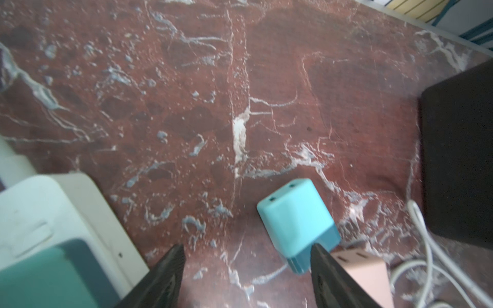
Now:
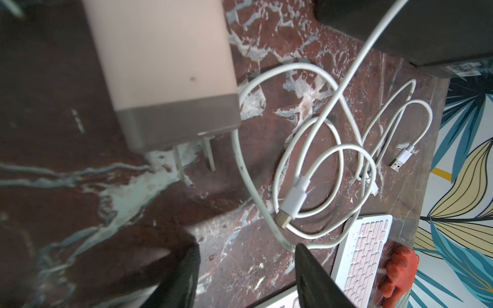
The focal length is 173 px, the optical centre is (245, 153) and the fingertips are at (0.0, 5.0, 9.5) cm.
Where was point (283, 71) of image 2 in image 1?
[406, 268]
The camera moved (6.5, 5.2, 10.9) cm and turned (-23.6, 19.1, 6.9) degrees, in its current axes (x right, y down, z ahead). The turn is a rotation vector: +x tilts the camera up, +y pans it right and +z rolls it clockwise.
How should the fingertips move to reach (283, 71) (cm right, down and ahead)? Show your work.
Same point in image 1: (406, 268)
Lens distortion: small, but non-square pixels can throw off triangulation
Depth ~ 11.1 cm
Right of the camera ~ 2.4 cm
Down from the camera ~ -4.9 cm
From the fingertips = (right, down, depth) - fingertips = (2.4, -4.9, 11.1) - (0.0, 5.0, 9.5) = (2.4, -9.9, 1.6) cm
Between the fingers? no
